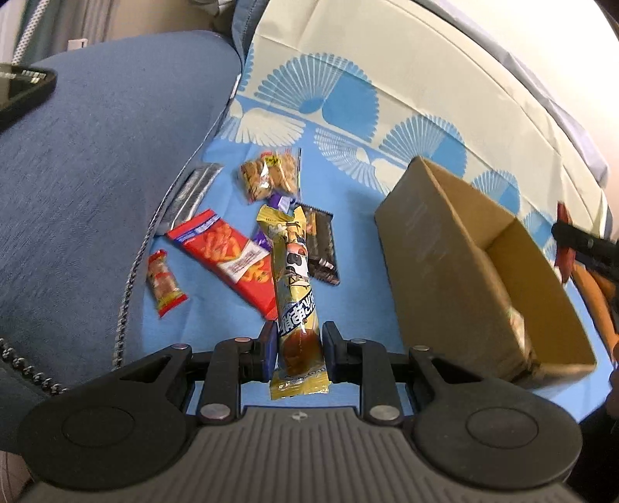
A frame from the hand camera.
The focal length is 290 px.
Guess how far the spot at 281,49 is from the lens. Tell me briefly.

Maybe 470 mm.

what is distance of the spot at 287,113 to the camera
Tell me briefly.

Looks like 558 mm.

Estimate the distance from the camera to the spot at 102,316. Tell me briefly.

Estimated at 139 mm.

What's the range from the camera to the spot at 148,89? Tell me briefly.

The camera is 176 mm from the spot at 148,89.

